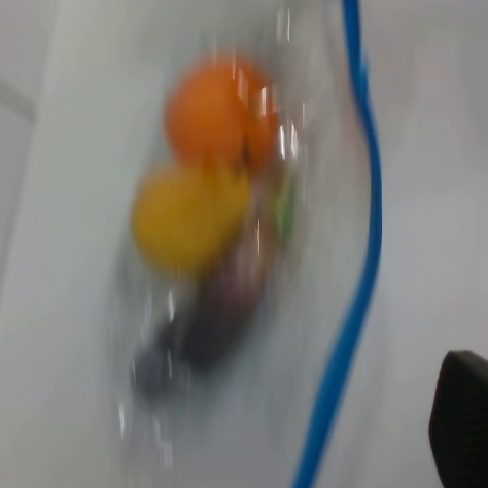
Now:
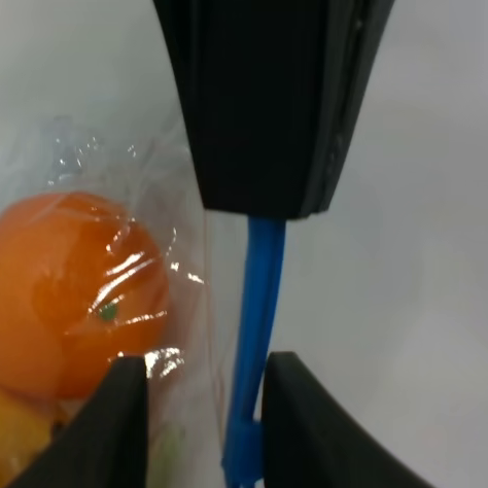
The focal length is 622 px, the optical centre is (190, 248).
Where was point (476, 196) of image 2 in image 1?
[466, 54]
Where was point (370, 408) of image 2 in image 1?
[423, 167]
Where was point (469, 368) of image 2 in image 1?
[473, 133]
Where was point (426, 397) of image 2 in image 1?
[452, 153]
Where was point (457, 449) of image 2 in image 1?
[472, 171]
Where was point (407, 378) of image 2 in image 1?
[441, 147]
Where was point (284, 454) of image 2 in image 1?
on the gripper
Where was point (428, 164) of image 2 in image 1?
[438, 45]
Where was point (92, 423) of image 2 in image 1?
on the gripper
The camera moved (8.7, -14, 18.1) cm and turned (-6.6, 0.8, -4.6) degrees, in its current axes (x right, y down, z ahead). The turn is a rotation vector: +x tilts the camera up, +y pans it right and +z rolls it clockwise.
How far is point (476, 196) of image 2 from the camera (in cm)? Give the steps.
In image 1: (466, 54)
Lens distortion: small
Without the rotation = (466, 54) rotated by (6.6, -0.8, 4.6) degrees = (485, -3)
Shift in y = -3 - 196 = -199 px
Pixels from centre = -3 - 248 = -251 px
Depth = (focal length * move down - pixels from centre * move ahead) / shift = (622 * (-14) - (-251) * 18.1) / (-199) = (-8708 - (-4543.1)) / (-199) = -4164.9 / (-199) = 20.9 cm
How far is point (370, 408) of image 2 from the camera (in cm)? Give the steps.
In image 1: (423, 167)
Lens distortion: small
Without the rotation = (423, 167) rotated by (6.6, -0.8, 4.6) degrees = (426, 113)
Shift in y = 113 - 408 = -295 px
Pixels from centre = 113 - 248 = -135 px
Depth = (focal length * move down - pixels from centre * move ahead) / shift = (622 * (-14) - (-135) * 18.1) / (-295) = (-8708 - (-2443.5)) / (-295) = -6264.5 / (-295) = 21.2 cm
